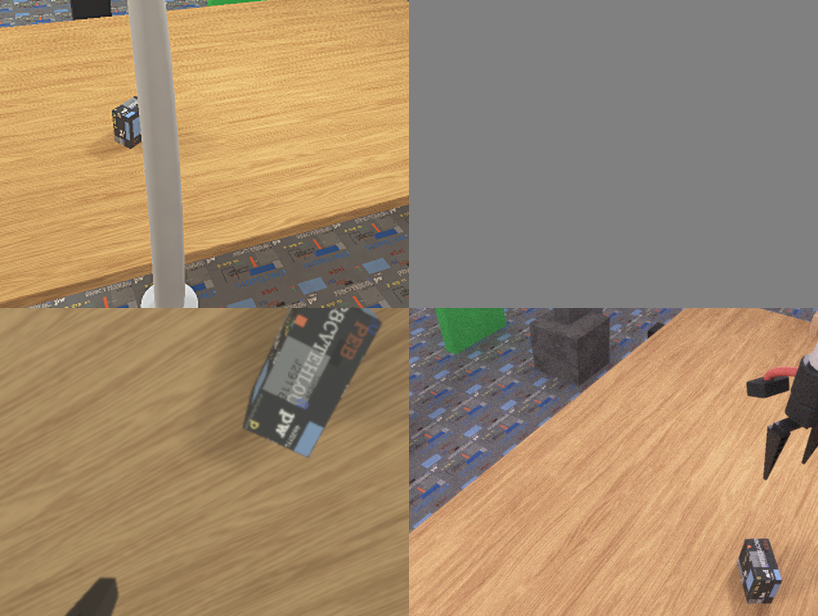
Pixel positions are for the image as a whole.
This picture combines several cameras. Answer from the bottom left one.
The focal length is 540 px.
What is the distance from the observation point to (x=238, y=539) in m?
0.501

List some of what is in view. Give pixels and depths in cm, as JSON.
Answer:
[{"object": "box", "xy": [309, 365], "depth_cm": 33.9}]

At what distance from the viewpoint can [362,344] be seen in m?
0.329

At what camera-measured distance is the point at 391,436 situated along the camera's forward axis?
43.9cm

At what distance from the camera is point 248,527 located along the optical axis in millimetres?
495

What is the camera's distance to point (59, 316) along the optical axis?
442 mm
